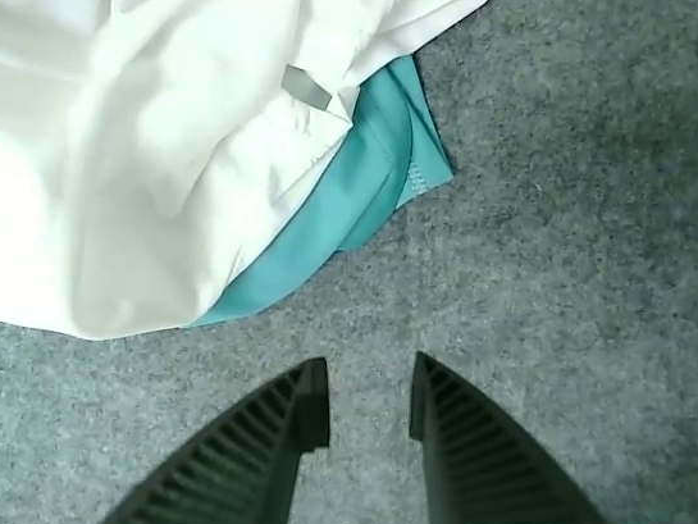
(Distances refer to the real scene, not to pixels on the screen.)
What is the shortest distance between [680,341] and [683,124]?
8.7 cm

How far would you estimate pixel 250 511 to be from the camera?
8.2 centimetres

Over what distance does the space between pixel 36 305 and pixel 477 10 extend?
20.1 centimetres

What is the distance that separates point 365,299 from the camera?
25.8cm

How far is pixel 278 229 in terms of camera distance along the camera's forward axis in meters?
0.227

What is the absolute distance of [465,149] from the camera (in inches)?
9.74

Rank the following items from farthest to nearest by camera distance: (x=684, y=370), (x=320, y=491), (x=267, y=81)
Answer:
(x=320, y=491) > (x=684, y=370) > (x=267, y=81)

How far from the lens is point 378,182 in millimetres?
229

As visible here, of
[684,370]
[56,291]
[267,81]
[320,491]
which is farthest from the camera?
[320,491]

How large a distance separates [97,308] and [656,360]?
0.211 meters

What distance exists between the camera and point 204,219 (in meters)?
0.221

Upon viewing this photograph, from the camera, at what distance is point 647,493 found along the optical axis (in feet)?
0.771

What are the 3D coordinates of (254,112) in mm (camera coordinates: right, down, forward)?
(-34, -54, 210)

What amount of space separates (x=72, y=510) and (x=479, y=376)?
0.217 metres

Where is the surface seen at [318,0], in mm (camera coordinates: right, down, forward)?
(-11, -91, 206)

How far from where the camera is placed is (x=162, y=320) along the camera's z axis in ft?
0.668

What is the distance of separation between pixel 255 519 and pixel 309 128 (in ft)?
0.527

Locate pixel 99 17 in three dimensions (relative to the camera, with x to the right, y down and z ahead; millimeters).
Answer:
(-80, -78, 190)

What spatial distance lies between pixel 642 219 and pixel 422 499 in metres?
0.152

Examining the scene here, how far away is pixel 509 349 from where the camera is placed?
246 mm

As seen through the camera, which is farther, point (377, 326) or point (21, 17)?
point (377, 326)

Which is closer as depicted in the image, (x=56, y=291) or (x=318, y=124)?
(x=56, y=291)
